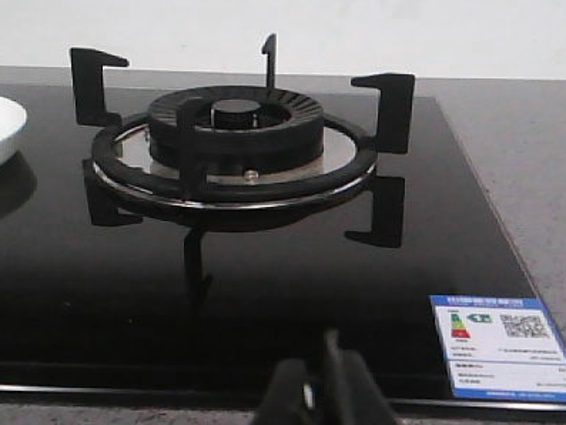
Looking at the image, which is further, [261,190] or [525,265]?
[261,190]

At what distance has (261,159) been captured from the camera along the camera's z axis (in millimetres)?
402

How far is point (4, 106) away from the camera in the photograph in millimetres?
474

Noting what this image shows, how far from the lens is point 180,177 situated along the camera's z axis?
1.229 feet

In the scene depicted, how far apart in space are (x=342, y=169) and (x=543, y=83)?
0.36 metres

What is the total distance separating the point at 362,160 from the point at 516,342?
7.13 inches

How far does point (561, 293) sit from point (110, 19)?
0.53 meters

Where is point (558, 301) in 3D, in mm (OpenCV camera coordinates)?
(120, 39, 303)

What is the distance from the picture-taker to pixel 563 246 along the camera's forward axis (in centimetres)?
35.3

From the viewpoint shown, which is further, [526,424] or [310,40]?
[310,40]

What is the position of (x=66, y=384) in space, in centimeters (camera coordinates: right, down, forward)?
(-7.4, 5.9, 24.5)

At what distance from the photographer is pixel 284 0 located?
67.4 cm

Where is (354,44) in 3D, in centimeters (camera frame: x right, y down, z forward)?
(7.0, -16.5, 69.0)

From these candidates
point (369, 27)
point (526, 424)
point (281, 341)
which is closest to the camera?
point (526, 424)

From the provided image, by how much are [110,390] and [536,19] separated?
1.888 feet

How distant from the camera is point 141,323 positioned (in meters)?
0.28

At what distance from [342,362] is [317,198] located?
0.923ft

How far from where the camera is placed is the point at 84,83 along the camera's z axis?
457 mm

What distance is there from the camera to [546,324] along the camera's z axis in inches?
10.83

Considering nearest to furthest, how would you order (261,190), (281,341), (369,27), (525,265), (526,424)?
(526,424) → (281,341) → (525,265) → (261,190) → (369,27)

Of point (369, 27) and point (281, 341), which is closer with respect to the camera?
point (281, 341)

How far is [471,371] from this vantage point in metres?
0.25

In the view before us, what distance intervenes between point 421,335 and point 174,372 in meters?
0.09
